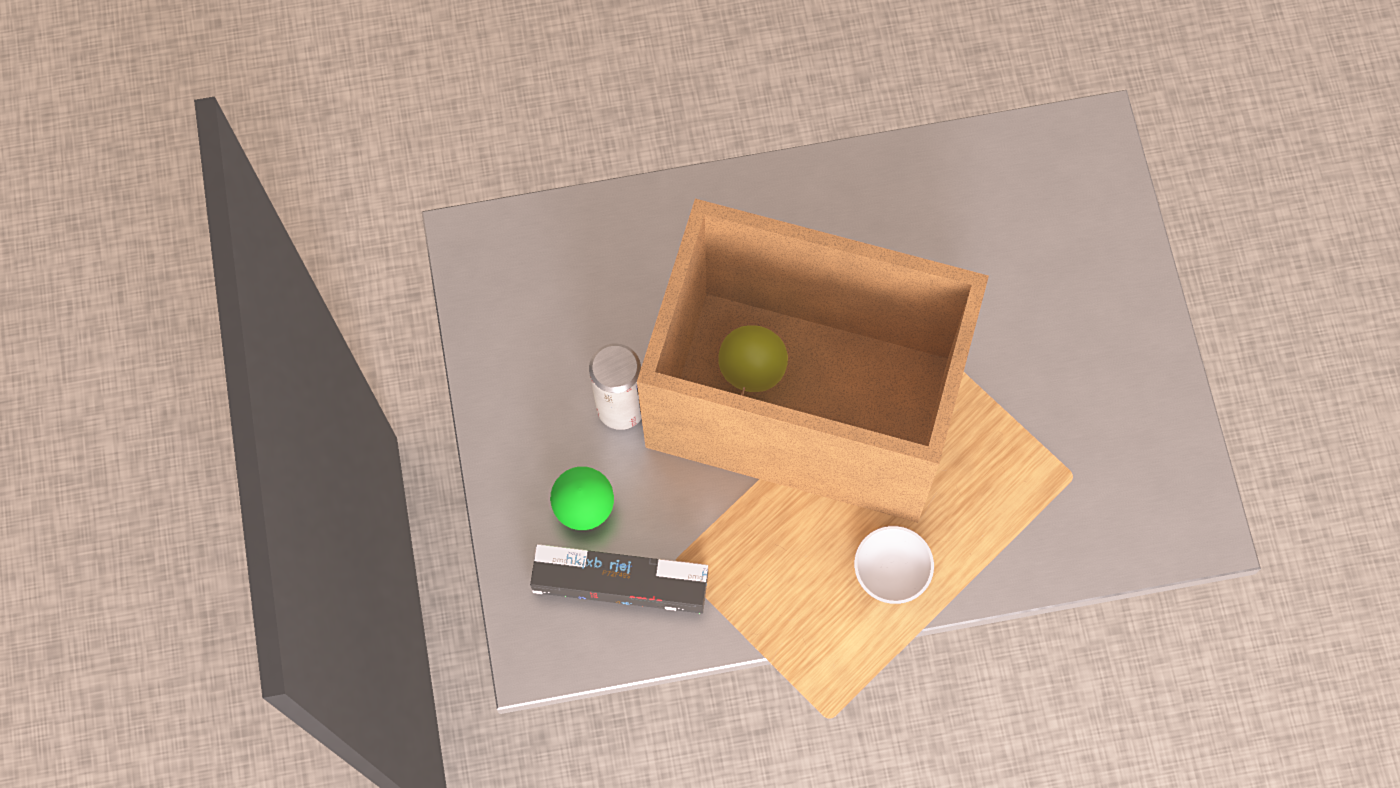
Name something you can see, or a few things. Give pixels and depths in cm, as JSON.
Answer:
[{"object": "ball", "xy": [582, 498], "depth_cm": 203.5}, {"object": "bowl", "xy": [894, 565], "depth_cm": 207.1}]

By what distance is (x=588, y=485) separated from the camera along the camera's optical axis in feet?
6.691

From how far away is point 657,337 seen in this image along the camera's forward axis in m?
1.924

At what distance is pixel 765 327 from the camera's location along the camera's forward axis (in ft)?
7.078

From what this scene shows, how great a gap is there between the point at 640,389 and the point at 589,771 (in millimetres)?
1035

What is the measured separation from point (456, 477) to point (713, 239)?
3.414 ft

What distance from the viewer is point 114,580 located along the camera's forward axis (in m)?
2.904

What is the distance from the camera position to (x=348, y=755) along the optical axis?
206.8 cm

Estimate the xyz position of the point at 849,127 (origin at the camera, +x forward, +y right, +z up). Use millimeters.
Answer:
(3120, 236, 420)

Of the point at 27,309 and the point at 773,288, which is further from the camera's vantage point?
the point at 27,309

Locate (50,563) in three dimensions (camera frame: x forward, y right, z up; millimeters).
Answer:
(2913, -955, -249)

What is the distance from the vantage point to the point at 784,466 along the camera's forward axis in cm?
203.6

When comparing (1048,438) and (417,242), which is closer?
(1048,438)

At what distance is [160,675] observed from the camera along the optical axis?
2859mm

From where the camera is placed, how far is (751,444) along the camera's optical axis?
6.551 ft

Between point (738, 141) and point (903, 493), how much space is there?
4.022ft

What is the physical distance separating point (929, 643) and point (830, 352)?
842 mm

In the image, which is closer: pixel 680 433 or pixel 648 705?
pixel 680 433
